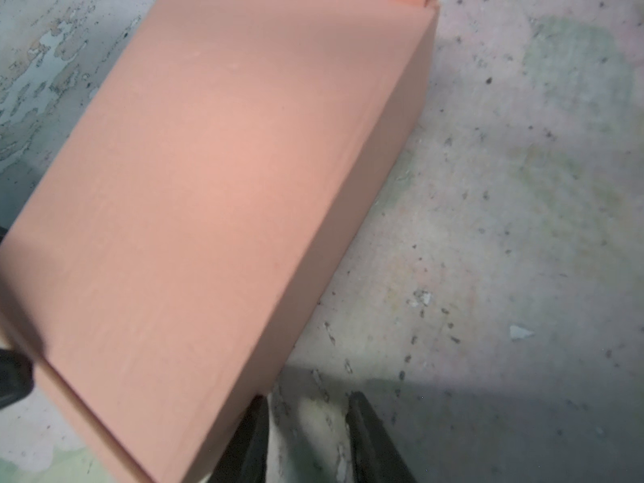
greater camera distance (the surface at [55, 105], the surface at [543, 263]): surface at [55, 105]
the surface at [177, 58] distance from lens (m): 0.11
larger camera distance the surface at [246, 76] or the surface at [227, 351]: surface at [246, 76]
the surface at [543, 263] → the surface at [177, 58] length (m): 0.15
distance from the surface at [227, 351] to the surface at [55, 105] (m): 0.20
